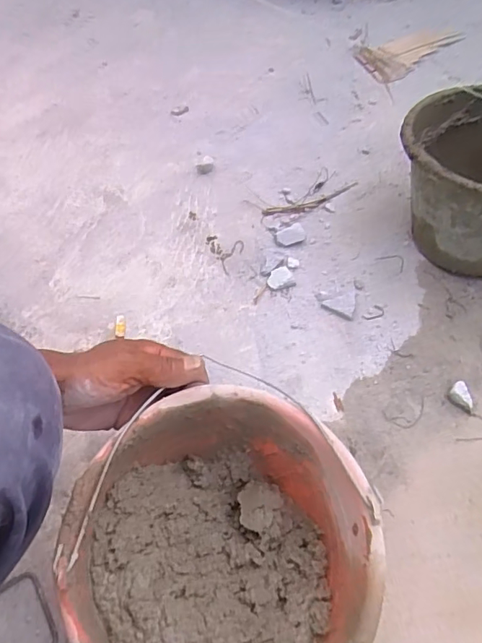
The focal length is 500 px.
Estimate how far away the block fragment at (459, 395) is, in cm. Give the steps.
Edge pixels: (457, 381), (470, 414)
True span ≈ 4.3 cm
Span in the image = √((470 - 457)² + (414 - 381)²) = 35 px
Distance from the camera = focal length · true span / span in the image = 500 · 4.3 / 35 = 61.4 cm
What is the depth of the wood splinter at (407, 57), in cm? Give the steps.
Edge pixels: (356, 59), (464, 36)
True span ≈ 22.1 cm
Span in the image = √((464 - 356)² + (59 - 36)²) = 110 px
Distance from the camera = focal length · true span / span in the image = 500 · 22.1 / 110 = 100.5 cm
